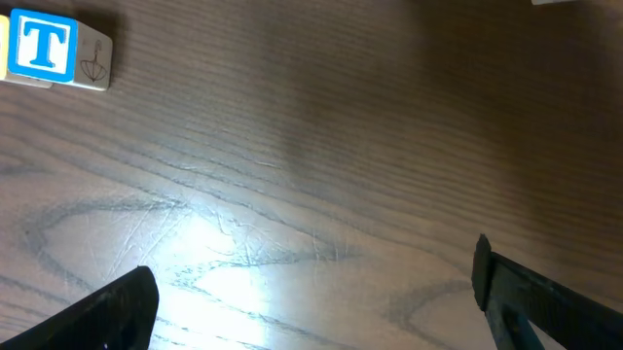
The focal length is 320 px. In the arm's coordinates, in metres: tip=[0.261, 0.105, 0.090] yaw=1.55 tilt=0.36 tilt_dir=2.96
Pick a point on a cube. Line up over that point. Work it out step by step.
Cube: pixel (59, 50)
Where the gripper would land: (299, 217)
Offset right in the picture ≈ -0.114 m
Offset up in the picture ≈ 0.089 m
Picture right, in the arm's axes = (cos(yaw), sin(yaw)) = (cos(1.55), sin(1.55)) = (0.021, 1.000)
Picture up, in the arm's axes = (-sin(yaw), cos(yaw)) = (-1.000, 0.021)
Move = offset right × picture right + offset up × picture up = -0.114 × (0.021, 1.000) + 0.089 × (-1.000, 0.021) = (-0.091, -0.112) m
Target = tip + move = (0.261, 0.105) + (-0.091, -0.112) = (0.170, -0.007) m
Distance to move = √((-0.091)² + (-0.112)²) = 0.144 m
Lined up before the move (within 0.02 m)? 0.144 ≥ 0.02, so no
